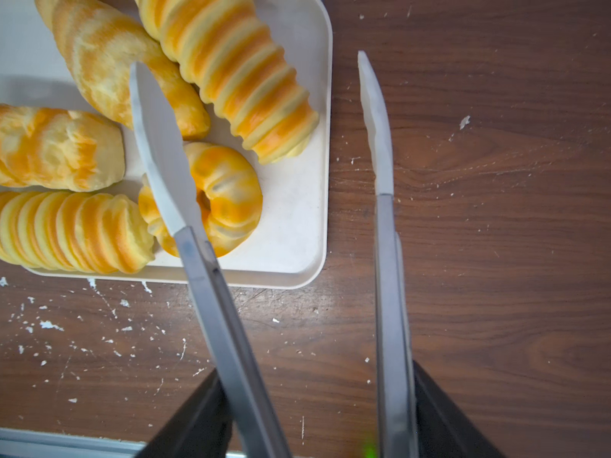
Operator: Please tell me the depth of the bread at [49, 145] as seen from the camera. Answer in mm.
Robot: 203 millimetres
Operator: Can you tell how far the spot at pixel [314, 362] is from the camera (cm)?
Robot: 26.7 centimetres
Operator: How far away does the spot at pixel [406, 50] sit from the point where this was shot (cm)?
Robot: 22.3 centimetres
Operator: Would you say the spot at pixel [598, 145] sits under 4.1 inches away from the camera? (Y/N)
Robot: N
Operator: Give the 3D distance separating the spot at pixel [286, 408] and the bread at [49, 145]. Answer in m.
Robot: 0.309 metres
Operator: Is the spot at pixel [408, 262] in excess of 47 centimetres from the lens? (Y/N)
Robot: N
